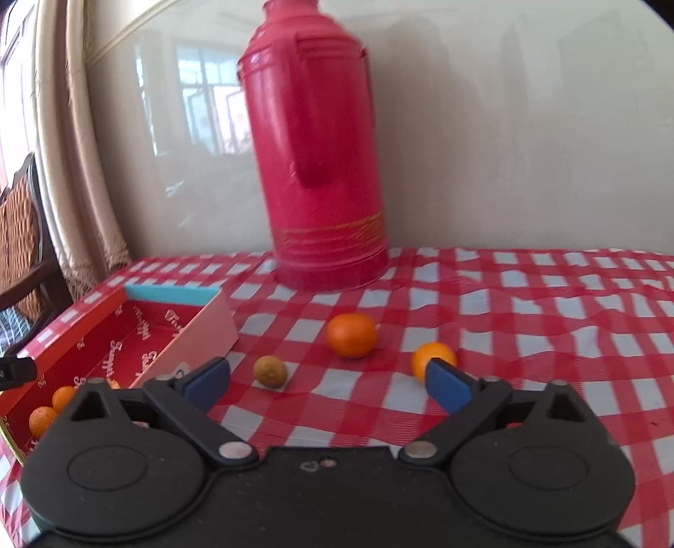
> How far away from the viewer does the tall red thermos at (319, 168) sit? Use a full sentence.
In camera coordinates, the tall red thermos at (319, 168) has a depth of 11.5 inches.
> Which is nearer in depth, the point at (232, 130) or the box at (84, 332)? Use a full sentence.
The point at (232, 130) and the box at (84, 332) differ in depth, and the closer of them is the box at (84, 332).
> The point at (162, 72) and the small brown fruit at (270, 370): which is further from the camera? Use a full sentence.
Of the pair the point at (162, 72) and the small brown fruit at (270, 370), the one farther out is the point at (162, 72).
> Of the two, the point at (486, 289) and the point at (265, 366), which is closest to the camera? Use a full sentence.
Of the point at (486, 289) and the point at (265, 366), the camera is closer to the point at (265, 366).
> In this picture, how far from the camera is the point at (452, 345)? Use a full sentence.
The camera sees the point at (452, 345) at a depth of 9.6 inches.
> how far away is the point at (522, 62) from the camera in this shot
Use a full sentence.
The photo places the point at (522, 62) at a depth of 11.0 inches.
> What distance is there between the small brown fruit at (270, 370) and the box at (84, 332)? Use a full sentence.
In the real scene, the small brown fruit at (270, 370) and the box at (84, 332) are separated by 9.0 inches, point to point.
